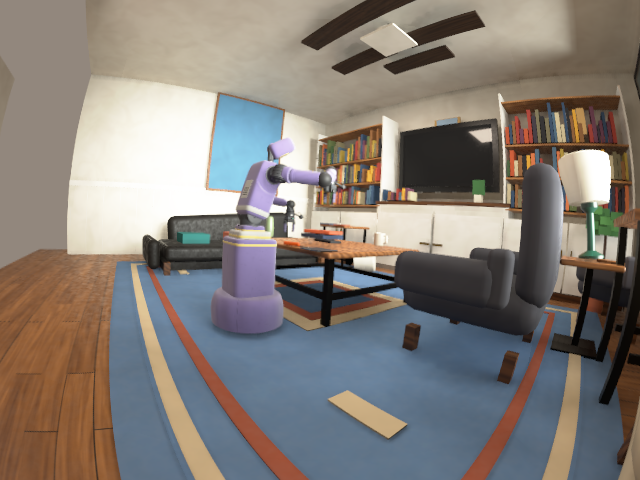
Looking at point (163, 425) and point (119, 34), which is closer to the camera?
point (163, 425)

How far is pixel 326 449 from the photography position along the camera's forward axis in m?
0.642

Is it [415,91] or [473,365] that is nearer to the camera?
[473,365]

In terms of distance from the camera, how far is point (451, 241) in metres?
3.305

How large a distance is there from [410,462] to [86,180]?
4854mm

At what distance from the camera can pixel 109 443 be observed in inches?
19.28

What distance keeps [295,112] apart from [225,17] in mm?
3110

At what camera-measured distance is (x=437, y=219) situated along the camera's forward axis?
346.3 cm

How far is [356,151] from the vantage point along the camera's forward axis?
4.688 metres

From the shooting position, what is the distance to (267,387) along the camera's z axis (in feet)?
3.125

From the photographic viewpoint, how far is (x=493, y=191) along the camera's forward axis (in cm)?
312.4

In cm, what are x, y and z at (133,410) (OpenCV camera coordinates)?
(-60.9, 55.7, 65.7)

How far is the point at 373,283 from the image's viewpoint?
9.880 feet

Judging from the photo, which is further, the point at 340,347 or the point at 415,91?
the point at 415,91

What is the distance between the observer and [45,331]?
37.24 inches

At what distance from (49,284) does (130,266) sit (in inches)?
45.63

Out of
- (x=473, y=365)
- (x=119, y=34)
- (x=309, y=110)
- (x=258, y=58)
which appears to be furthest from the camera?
(x=309, y=110)

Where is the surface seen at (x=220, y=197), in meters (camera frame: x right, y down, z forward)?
(-1.735, -0.741, 4.663)

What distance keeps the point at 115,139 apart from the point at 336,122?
14.375 ft

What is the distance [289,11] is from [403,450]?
3477 mm

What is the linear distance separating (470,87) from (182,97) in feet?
15.353

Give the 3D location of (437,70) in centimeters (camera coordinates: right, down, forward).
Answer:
(162.4, -234.3, 316.7)

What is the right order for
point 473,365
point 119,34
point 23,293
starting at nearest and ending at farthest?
point 473,365, point 23,293, point 119,34
